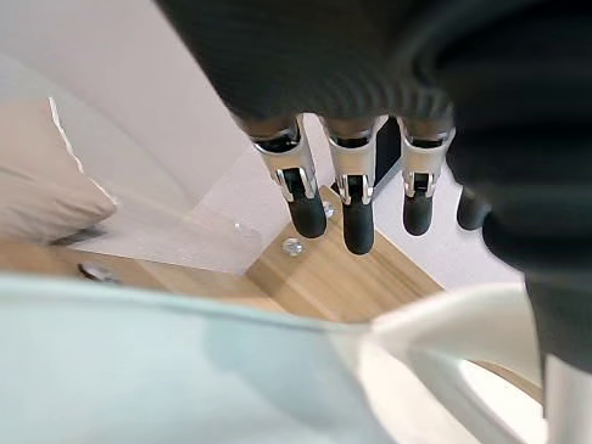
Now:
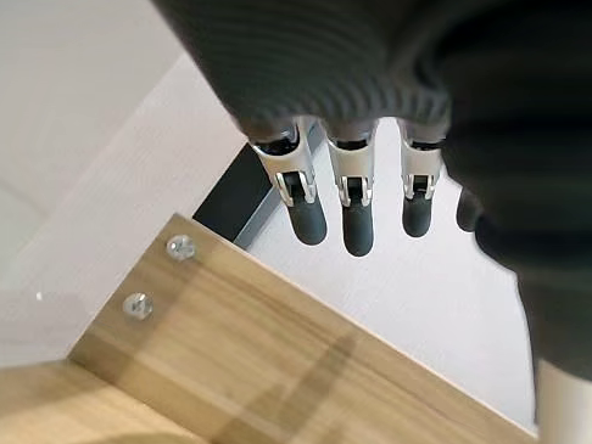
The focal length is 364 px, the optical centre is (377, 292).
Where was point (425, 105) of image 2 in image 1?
on the gripper
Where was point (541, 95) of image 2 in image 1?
on the gripper
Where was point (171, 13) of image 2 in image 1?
on the gripper
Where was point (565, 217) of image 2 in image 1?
on the gripper
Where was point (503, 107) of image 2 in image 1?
on the gripper
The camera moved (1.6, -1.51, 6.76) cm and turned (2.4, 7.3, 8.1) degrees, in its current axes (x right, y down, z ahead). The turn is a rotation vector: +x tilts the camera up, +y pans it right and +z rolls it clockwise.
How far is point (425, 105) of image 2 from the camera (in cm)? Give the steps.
Same point in image 1: it moves with the camera, so can't triangulate
Estimated depth ~ 6.3 cm
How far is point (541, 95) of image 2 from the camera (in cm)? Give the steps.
Same point in image 1: it moves with the camera, so can't triangulate
Estimated depth ~ 4.5 cm
